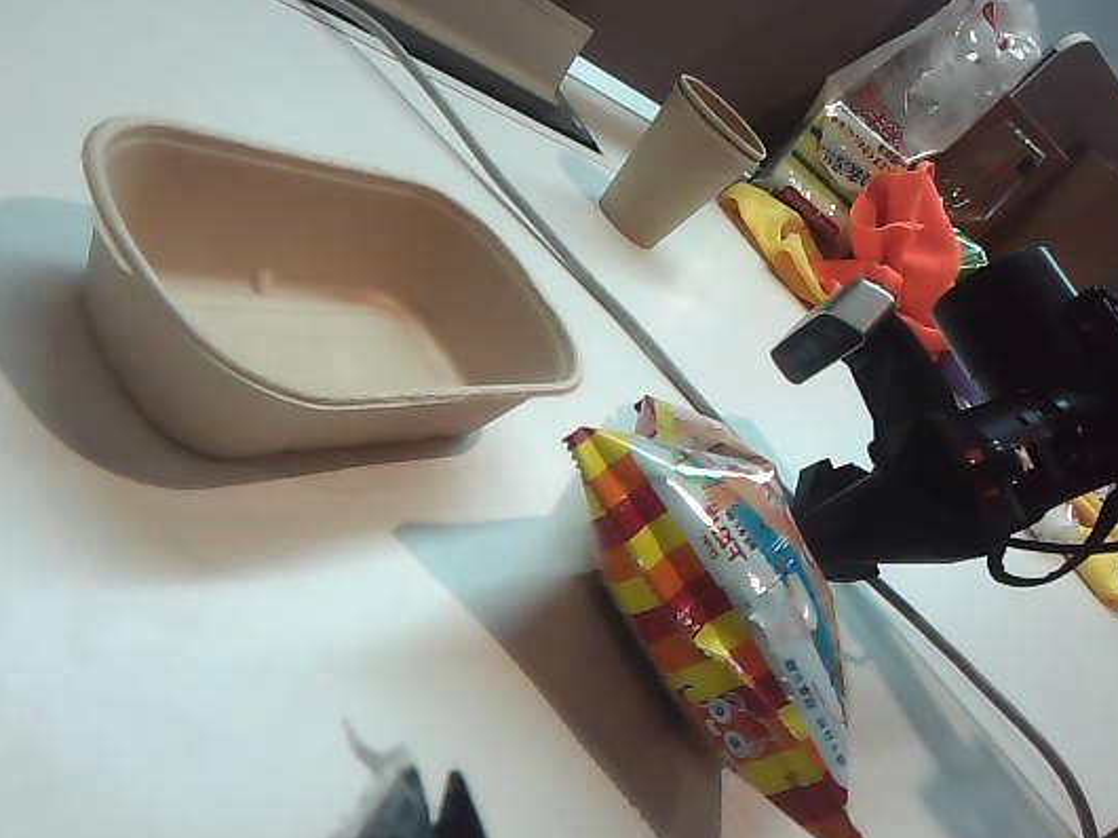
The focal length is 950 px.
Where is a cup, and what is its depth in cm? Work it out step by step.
Pixel: (676, 161)
Edge pixels: (615, 224), (731, 107)
Size in the image = √((731 − 615)² + (224 − 107)²) = 165 px
True size ≈ 11.5 cm
Depth = focal length × true size / size in the image = 950 × 11.5 / 165 = 66.2 cm
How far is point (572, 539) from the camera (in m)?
0.38
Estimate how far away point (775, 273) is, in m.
0.89
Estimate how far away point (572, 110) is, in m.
0.81
